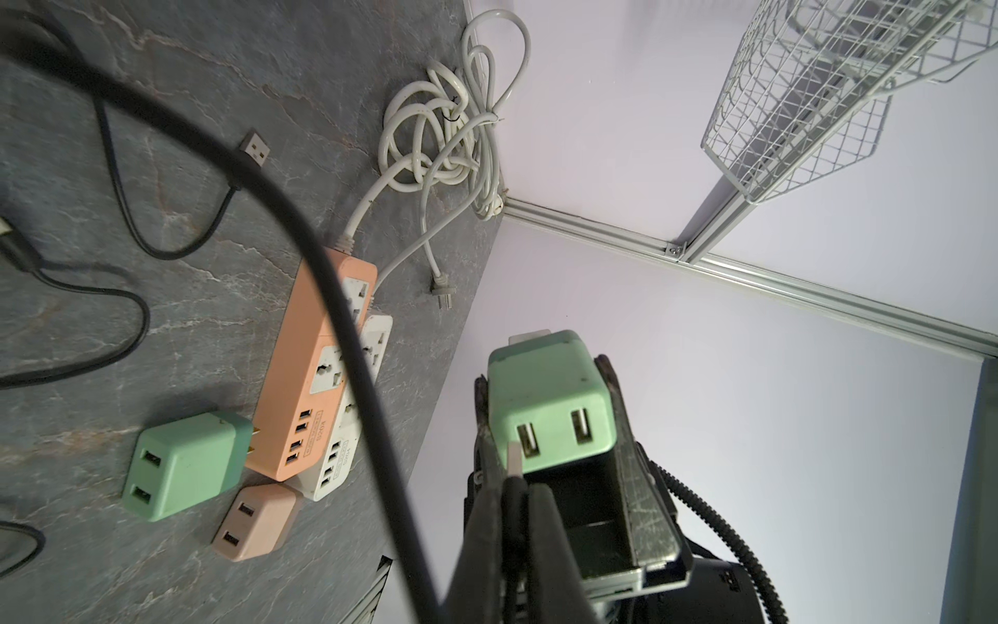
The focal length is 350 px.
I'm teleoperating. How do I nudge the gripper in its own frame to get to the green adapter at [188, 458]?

Move 16.4 cm left, 6.0 cm down and 6.8 cm forward.

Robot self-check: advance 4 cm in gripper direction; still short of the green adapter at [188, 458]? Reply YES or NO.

YES

